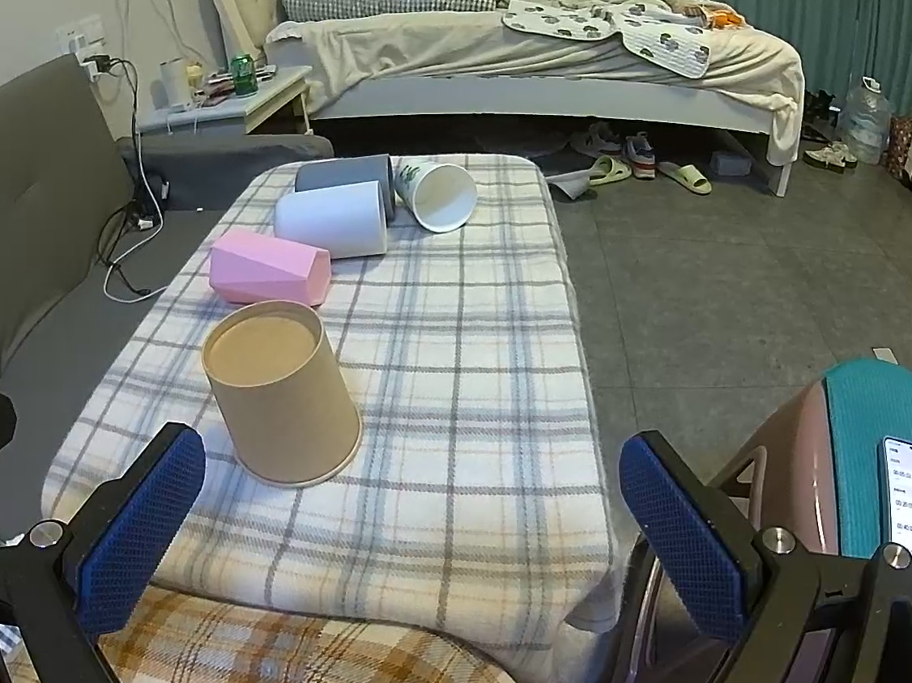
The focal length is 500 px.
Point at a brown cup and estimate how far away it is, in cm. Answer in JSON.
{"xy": [282, 398], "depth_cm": 25.3}
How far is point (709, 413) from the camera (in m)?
0.88
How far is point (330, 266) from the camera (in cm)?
44.6
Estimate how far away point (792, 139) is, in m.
1.39
